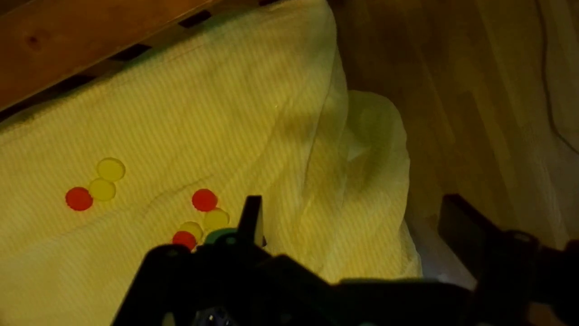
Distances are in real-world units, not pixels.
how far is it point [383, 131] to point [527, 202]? Around 112.9 cm
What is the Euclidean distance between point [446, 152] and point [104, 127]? Around 117.4 cm
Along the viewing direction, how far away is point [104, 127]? Around 41.1 cm
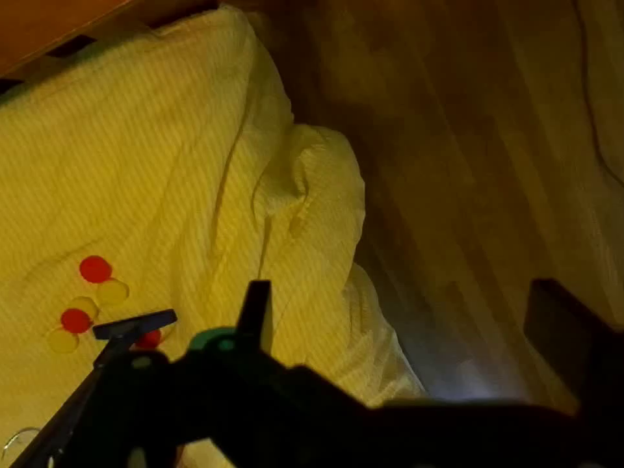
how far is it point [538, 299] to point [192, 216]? Around 39.1 cm
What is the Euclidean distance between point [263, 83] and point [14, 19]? Around 25.4 cm
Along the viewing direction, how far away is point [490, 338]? Around 149.1 cm
